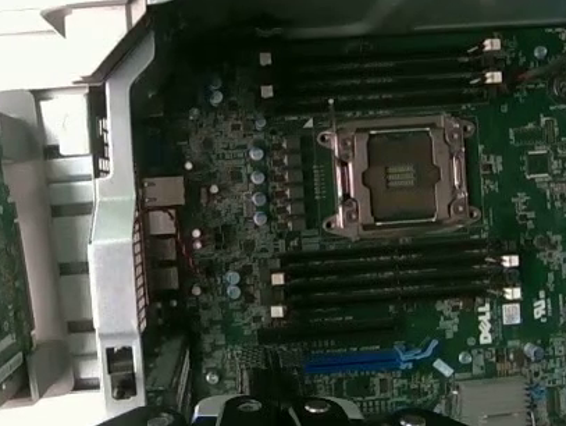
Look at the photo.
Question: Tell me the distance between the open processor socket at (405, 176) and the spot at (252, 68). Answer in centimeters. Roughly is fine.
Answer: 12 cm

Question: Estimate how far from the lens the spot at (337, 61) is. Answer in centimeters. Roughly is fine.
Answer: 35 cm

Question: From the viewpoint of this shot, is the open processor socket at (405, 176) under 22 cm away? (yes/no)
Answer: no

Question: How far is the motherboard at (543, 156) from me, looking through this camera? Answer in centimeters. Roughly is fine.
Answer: 37 cm

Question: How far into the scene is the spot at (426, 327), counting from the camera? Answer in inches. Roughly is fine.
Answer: 14 in

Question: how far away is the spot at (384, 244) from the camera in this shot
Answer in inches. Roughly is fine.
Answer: 14 in

